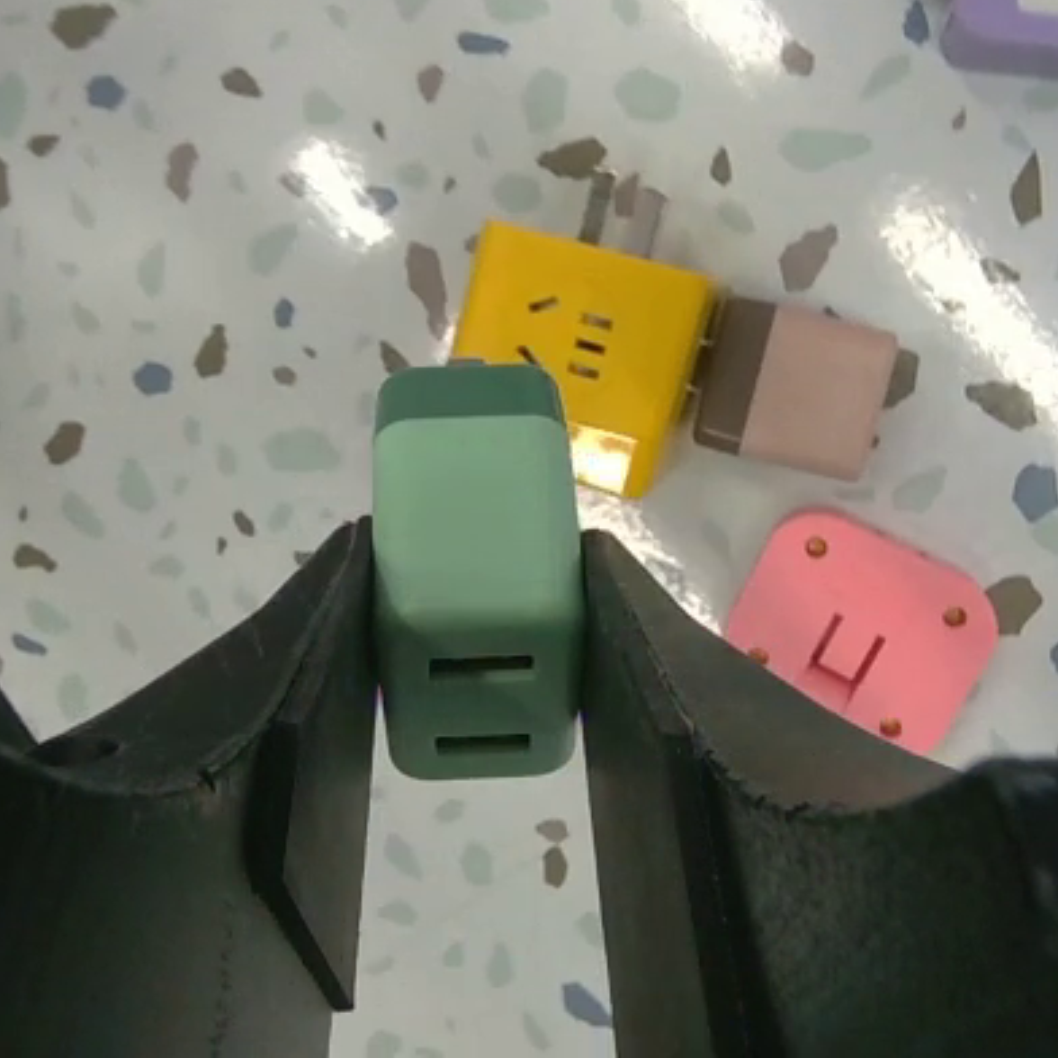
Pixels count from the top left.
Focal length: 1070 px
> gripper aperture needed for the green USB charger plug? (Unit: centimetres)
approx. 2.5 centimeters
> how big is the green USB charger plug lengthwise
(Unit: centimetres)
approx. 5.5 centimeters
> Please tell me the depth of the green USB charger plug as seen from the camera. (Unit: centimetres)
approx. 12.9 centimeters
